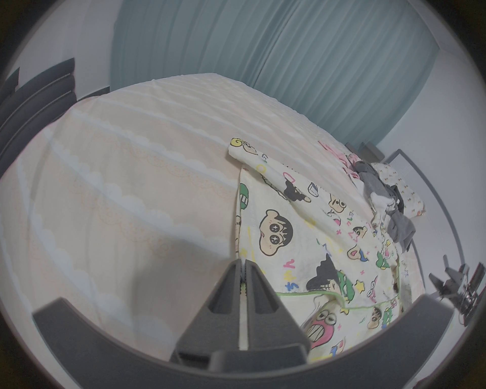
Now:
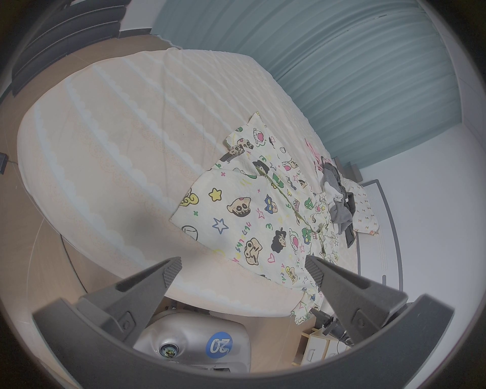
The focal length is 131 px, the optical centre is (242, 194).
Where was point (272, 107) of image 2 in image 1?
[261, 116]
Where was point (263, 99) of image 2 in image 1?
[242, 110]
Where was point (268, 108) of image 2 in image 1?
[256, 120]
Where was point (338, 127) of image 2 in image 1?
[338, 110]
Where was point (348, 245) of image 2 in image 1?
[408, 253]
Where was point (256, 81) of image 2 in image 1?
[225, 91]
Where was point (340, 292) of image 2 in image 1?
on the gripper
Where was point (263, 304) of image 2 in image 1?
out of view
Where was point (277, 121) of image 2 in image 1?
[277, 135]
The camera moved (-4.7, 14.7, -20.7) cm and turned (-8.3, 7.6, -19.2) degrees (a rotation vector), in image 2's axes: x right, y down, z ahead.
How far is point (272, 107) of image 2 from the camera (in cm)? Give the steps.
Match in image 1: (261, 116)
Lens distortion: too large to triangulate
Estimated depth: about 55.3 cm
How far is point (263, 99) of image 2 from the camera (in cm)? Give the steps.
Match in image 1: (242, 110)
Lens distortion: too large to triangulate
Estimated depth: about 51.0 cm
